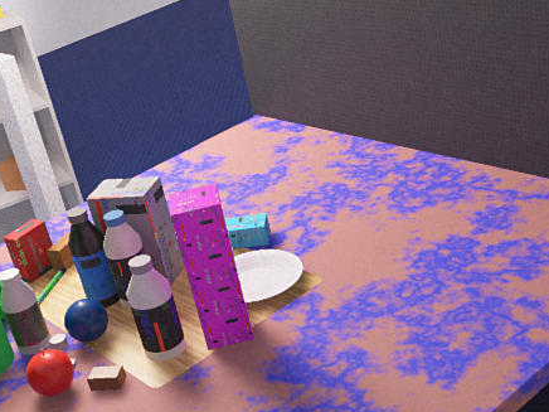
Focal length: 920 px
Ranking the spot at column 226, row 345 and the spot at column 22, row 274 by depth, the farther comes out as the spot at column 22, row 274.
Checking the spot at column 233, row 200 against the plate at column 267, row 272, the farther from the camera turns out to be the spot at column 233, row 200.
The range from the camera to the bottle at column 91, row 258 is 4.5 ft.
The image puts the spot at column 234, row 219 at a depth of 5.0 ft.
The straight-line distance between the plate at column 267, row 272 and the spot at column 122, row 207 is 0.8 ft.
